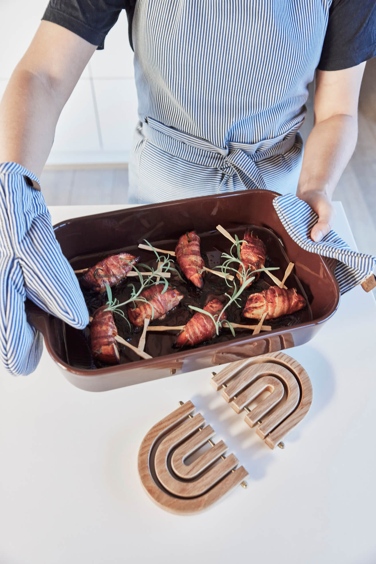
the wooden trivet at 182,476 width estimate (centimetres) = 10.9
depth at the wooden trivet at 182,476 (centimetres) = 64.6
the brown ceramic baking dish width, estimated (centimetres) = 22.1
